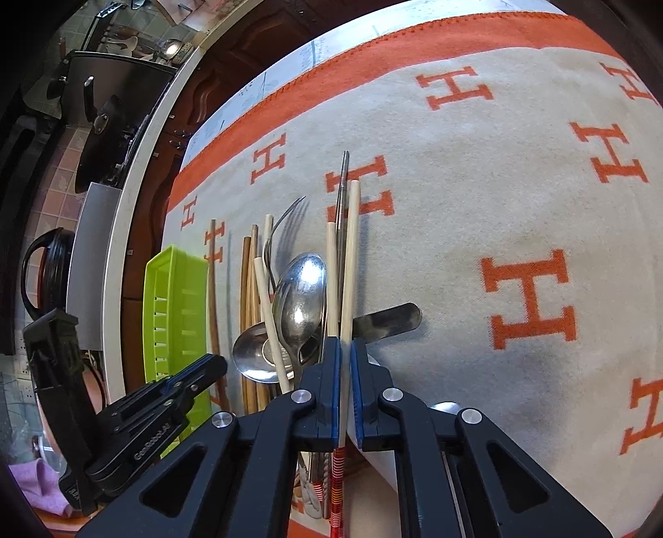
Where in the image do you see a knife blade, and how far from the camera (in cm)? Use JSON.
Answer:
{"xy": [388, 320], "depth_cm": 12.4}

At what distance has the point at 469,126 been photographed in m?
0.119

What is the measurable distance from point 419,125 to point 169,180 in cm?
57.5

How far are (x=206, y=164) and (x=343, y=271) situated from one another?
299 mm

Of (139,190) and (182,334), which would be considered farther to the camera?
(139,190)

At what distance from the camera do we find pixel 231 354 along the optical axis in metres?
0.209

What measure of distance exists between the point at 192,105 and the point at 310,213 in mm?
678

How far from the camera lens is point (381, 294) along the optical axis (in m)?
0.140

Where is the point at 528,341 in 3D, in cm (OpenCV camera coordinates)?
(8.7, 2.7, 9.5)

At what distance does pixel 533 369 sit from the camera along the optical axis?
9.2 cm

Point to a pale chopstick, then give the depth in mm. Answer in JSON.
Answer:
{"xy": [350, 248], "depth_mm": 138}

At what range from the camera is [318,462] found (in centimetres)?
12.8

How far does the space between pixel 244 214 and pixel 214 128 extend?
0.256 meters

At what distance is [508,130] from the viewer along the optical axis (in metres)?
0.105

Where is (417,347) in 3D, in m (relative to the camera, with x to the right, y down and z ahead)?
(0.038, 0.032, 0.126)

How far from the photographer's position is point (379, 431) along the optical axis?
67 millimetres

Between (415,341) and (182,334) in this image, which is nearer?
(415,341)

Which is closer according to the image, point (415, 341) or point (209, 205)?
point (415, 341)

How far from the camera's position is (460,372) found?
11.2cm
